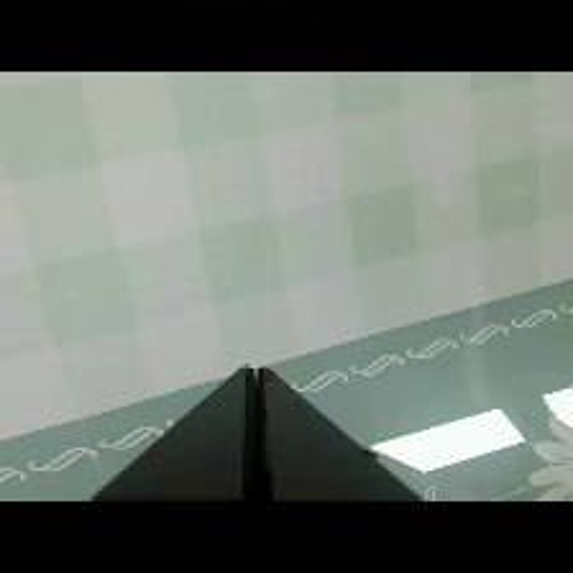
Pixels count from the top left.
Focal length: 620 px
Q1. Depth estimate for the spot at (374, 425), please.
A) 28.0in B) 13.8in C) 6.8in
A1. B

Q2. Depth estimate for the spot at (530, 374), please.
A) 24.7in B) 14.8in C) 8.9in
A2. B

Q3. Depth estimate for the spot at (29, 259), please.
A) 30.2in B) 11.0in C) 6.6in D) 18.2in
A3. B

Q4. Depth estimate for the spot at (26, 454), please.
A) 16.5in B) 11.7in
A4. B

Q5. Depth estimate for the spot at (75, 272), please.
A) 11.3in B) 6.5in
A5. A

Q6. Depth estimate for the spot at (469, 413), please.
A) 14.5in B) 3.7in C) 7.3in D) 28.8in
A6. A

